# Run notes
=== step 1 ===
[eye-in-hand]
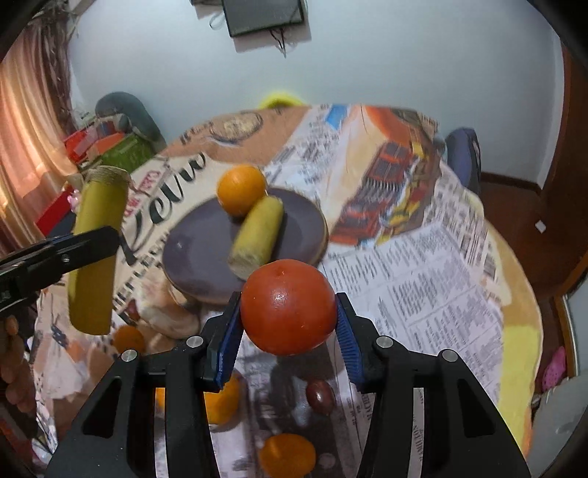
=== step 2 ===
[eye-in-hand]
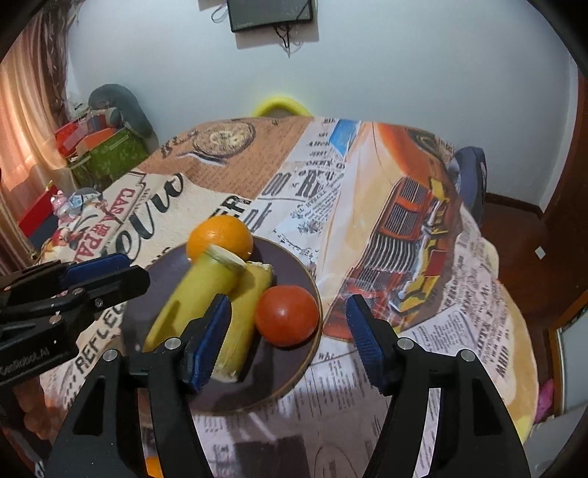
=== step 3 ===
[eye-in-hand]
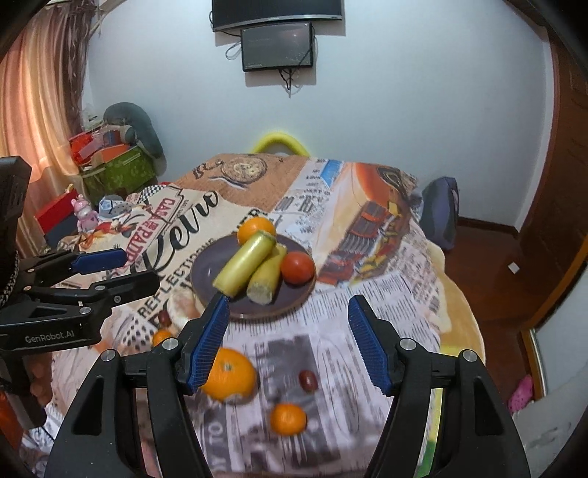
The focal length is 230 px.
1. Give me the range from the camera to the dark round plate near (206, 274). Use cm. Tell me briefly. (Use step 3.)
I'd estimate 34.3 centimetres.
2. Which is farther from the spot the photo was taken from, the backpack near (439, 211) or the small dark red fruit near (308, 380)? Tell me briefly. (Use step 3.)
My answer is the backpack.
